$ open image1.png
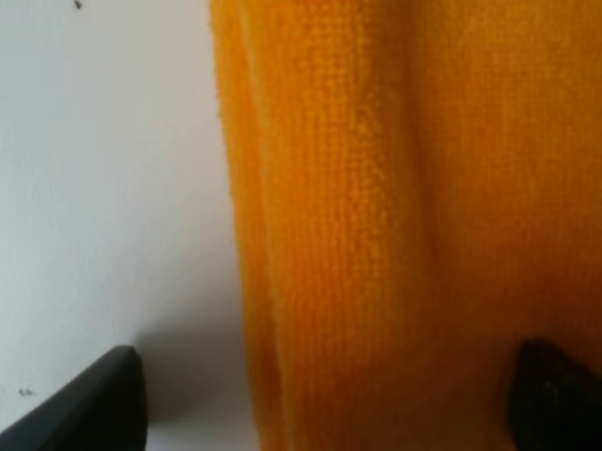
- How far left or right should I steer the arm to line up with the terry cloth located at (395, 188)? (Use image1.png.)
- Measured sideways from the fingers, the position of the terry cloth located at (395, 188) is 12 mm to the right.
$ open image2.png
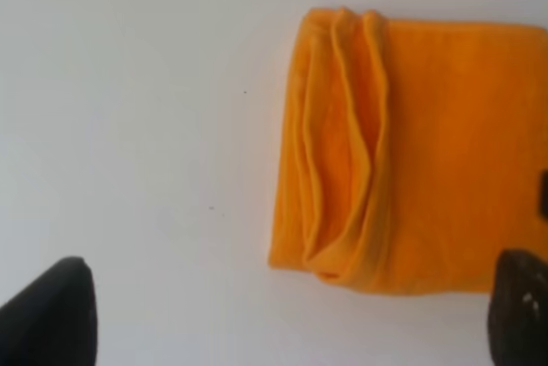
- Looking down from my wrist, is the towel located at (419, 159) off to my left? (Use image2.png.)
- nope
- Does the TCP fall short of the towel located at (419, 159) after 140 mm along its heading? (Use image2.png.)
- yep
